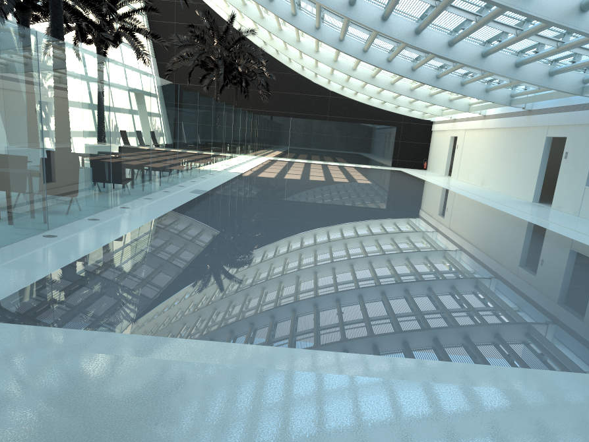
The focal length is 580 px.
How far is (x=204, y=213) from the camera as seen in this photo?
12.1 metres

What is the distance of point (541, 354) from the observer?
5.01 m

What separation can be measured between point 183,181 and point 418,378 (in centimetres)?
1453

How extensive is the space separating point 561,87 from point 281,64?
26609mm

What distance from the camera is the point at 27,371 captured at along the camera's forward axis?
3.73 m

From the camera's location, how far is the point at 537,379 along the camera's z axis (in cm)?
438

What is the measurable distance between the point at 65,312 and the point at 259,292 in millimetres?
2063

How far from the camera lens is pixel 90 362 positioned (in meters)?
3.95

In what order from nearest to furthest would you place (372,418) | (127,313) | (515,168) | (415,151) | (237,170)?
(372,418), (127,313), (515,168), (237,170), (415,151)

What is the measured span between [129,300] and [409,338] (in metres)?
2.75

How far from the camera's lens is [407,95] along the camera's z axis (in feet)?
94.5

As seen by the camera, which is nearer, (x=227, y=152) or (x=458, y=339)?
(x=458, y=339)

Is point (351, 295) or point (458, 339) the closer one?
point (458, 339)

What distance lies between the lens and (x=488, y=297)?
274 inches

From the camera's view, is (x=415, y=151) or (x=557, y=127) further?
(x=415, y=151)

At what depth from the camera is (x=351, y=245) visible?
978 centimetres

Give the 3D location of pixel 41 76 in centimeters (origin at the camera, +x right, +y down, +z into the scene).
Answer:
(-346, -193, 839)

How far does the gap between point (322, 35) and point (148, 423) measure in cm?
2110

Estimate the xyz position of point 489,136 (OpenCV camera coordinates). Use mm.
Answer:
(9036, -3830, 27969)

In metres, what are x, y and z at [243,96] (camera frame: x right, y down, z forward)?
(-3.50, -8.26, 41.54)

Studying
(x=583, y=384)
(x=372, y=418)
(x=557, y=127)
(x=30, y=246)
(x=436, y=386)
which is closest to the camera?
(x=372, y=418)

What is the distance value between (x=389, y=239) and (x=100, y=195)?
5.34m

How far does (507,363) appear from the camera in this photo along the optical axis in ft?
15.5
